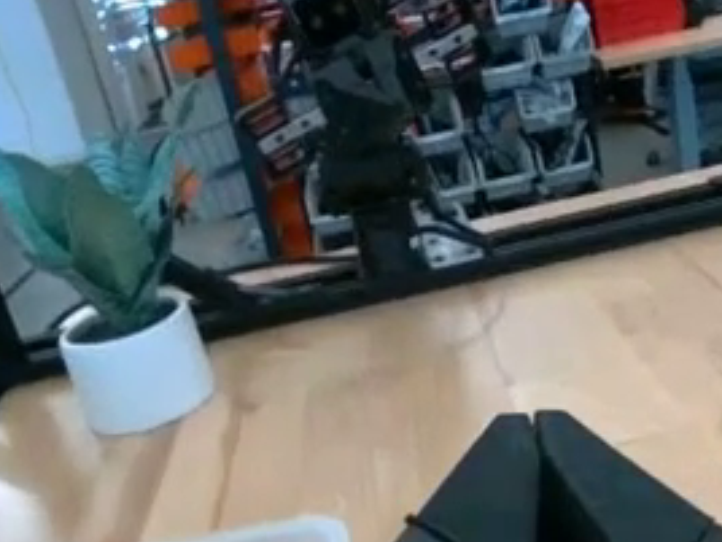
[INFO] camera-nearest of pixel (666,1) and pixel (222,457): pixel (222,457)
[INFO] pixel (602,419) distance from pixel (666,25) (m): 1.988
[INFO] distance camera to pixel (685,395) (m): 0.503
[INFO] pixel (666,25) depth from viewpoint (m): 2.230
[INFO] pixel (685,395)–pixel (666,1) distance (m): 1.973
[INFO] pixel (494,521) vs pixel (28,55) nearer: pixel (494,521)
[INFO] pixel (494,521) → pixel (28,55) length (m): 4.978
